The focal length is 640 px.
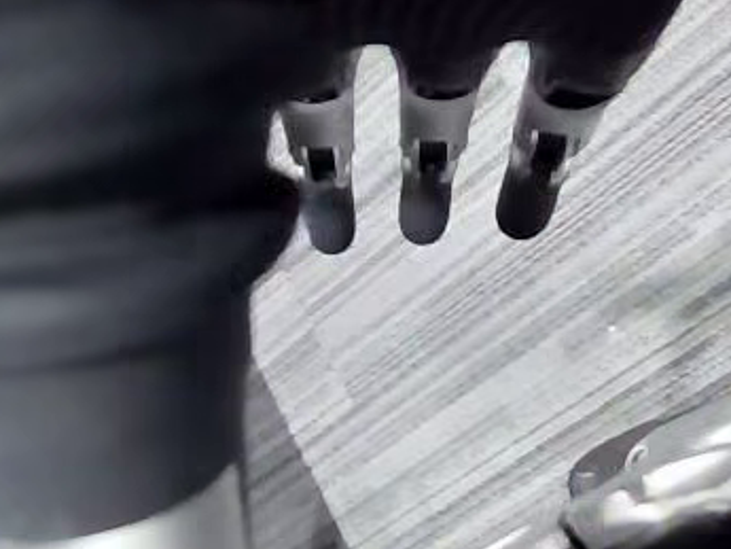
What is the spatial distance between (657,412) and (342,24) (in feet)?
1.84

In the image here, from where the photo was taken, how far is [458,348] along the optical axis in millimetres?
630

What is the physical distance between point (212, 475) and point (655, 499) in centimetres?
12.5

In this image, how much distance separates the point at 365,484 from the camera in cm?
64.7

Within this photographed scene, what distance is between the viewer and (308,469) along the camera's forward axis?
68.2cm

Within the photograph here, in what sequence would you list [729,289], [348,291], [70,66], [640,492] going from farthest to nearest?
1. [348,291]
2. [729,289]
3. [640,492]
4. [70,66]

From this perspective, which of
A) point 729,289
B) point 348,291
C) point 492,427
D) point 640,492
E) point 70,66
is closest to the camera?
point 70,66

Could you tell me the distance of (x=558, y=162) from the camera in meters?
0.17

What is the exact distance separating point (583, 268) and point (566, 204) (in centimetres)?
6.6

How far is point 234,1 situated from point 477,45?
0.161 ft

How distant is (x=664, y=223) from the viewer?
0.57 m

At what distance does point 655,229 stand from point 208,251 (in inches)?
23.23

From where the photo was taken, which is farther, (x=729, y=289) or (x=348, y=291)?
(x=348, y=291)

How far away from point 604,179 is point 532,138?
48.4 centimetres

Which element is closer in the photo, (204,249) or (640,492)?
(204,249)

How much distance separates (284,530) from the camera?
2.233 feet

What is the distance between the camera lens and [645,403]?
54.5 cm

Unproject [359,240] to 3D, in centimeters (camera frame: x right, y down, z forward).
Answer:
(-0.3, -3.8, 70.6)

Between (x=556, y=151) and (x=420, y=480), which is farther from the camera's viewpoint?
(x=420, y=480)

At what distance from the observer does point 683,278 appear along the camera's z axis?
1.817ft

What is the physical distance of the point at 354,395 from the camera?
0.67 metres

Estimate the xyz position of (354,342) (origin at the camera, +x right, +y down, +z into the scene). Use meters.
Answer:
(-0.008, 0.072, 0.685)

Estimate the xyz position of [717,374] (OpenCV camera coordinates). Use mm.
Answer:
(302, 84, 527)
